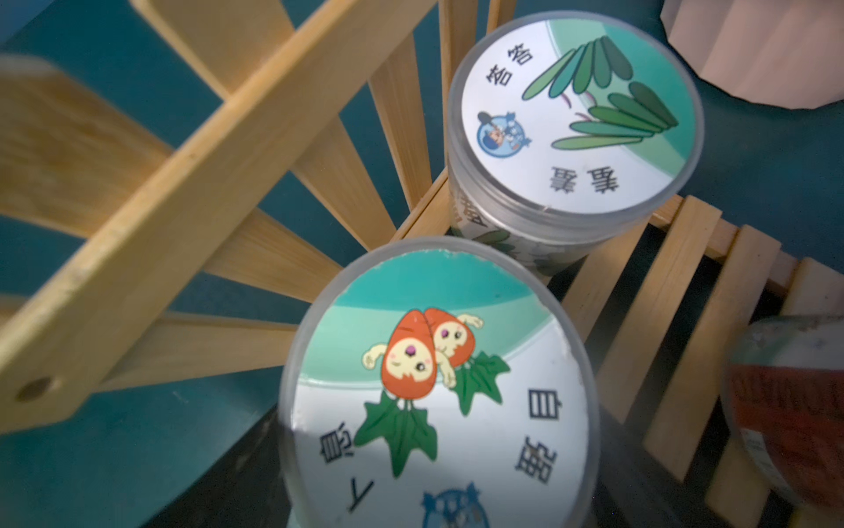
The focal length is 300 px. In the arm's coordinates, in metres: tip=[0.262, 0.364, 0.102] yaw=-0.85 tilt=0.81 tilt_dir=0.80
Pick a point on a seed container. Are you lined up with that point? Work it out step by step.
Seed container: at (438, 389)
Where the gripper would land if it went straight down: (424, 417)
Gap right in the image ≈ 0.005 m
Gap up in the image ≈ 0.009 m
Image right, in the arm's axes = (cos(yaw), sin(yaw)) = (cos(-0.85), sin(-0.85)) = (0.660, -0.751)
Image up, in the arm's axes = (-sin(yaw), cos(yaw)) = (0.751, 0.660)
Move = gap right · image right + gap up · image up = 0.005 · (0.660, -0.751) + 0.009 · (0.751, 0.660) = (0.010, 0.002) m
New position = tip + move = (0.262, 0.364) + (0.010, 0.002) = (0.272, 0.366) m
Distance to move = √(0.010² + 0.002²) = 0.010 m
Lined up (within 0.02 m)? 0.010 < 0.02, so yes
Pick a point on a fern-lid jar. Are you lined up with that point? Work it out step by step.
Fern-lid jar: at (575, 114)
Where the gripper would land if it went straight down: (424, 417)
Gap right in the image ≈ 0.050 m
Gap up in the image ≈ 0.086 m
Image right, in the arm's axes = (cos(yaw), sin(yaw)) = (cos(-0.85), sin(-0.85)) = (0.660, -0.751)
Image up, in the arm's axes = (-sin(yaw), cos(yaw)) = (0.751, 0.660)
Move = gap right · image right + gap up · image up = 0.050 · (0.660, -0.751) + 0.086 · (0.751, 0.660) = (0.098, 0.019) m
New position = tip + move = (0.262, 0.364) + (0.098, 0.019) = (0.360, 0.383) m
Distance to move = √(0.098² + 0.019²) = 0.100 m
Lined up (within 0.02 m)? 0.100 ≥ 0.02, so no
